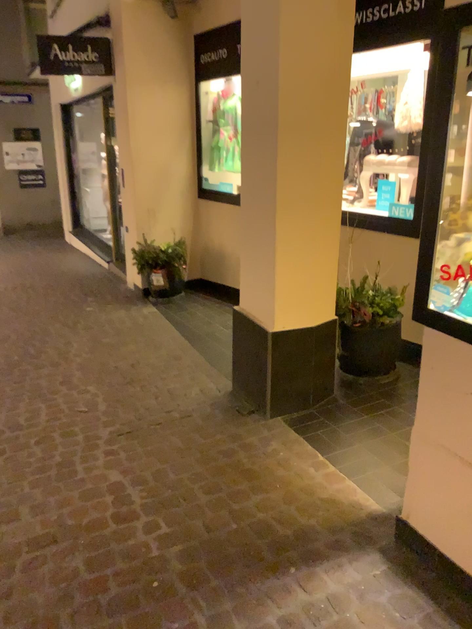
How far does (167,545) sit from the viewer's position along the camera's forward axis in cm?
190

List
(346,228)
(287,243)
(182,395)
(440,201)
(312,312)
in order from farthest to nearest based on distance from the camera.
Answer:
(182,395), (346,228), (312,312), (287,243), (440,201)

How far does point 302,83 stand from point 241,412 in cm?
171

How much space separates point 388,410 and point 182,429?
3.60ft

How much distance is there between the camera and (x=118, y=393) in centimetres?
325

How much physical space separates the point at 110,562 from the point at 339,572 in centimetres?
79

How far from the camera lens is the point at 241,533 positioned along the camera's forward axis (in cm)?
195

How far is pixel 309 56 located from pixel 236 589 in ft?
7.05

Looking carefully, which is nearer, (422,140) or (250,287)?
(422,140)

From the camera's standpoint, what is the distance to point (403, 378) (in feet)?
10.2

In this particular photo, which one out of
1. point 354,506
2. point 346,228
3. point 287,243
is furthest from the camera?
point 346,228

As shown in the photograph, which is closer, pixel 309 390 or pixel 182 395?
pixel 309 390

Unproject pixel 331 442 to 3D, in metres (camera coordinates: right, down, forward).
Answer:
(0.47, 0.65, 2.53)

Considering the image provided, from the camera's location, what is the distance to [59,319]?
15.9ft

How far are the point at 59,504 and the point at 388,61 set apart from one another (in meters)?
3.61

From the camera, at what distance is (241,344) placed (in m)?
3.00

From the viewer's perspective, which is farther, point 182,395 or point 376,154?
point 376,154

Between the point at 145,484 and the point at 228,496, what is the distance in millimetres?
385

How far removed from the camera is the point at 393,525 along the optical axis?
6.37 feet

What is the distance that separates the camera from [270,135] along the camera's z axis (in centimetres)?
250

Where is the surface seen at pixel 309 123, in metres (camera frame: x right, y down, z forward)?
(0.34, -0.85, 2.40)

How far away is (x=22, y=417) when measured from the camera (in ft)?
9.80

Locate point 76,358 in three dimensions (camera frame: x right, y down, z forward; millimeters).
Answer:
(-1174, 378, 3863)
